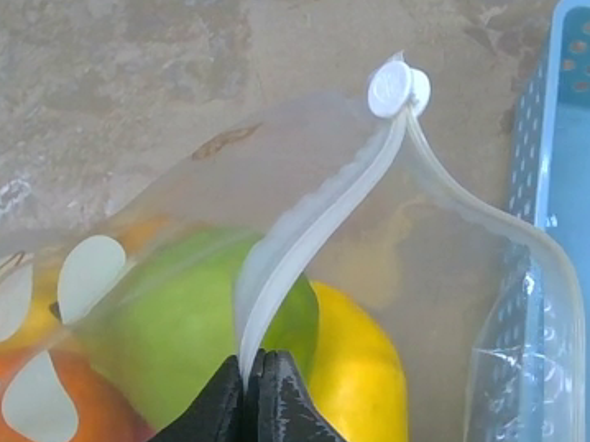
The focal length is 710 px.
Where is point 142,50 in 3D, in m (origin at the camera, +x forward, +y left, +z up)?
(0.413, 0.089, 0.099)

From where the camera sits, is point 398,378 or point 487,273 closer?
point 398,378

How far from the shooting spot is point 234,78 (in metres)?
0.41

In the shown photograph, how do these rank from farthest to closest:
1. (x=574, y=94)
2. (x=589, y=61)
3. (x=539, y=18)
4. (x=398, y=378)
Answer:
(x=539, y=18) → (x=574, y=94) → (x=589, y=61) → (x=398, y=378)

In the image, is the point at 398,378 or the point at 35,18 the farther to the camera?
the point at 35,18

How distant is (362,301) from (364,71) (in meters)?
0.14

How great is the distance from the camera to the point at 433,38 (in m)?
0.42

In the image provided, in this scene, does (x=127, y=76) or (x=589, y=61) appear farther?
(x=127, y=76)

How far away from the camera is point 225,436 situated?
0.317ft

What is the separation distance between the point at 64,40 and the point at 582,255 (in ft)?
1.04

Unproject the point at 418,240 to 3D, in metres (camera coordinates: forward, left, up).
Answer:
(0.383, -0.067, -0.011)

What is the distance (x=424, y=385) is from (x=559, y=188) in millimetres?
135

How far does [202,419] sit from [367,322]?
0.596 feet

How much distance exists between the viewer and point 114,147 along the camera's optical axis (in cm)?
39.3

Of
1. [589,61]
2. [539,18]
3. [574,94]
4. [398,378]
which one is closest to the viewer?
[398,378]

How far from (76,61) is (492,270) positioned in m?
0.26

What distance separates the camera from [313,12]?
426 millimetres

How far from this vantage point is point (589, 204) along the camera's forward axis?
0.39m

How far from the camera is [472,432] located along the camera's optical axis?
348 millimetres

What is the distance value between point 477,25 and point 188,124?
0.601 feet

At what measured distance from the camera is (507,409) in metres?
0.32

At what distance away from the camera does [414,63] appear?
41.7 centimetres

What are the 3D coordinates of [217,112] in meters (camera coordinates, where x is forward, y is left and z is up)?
(0.402, 0.044, 0.061)
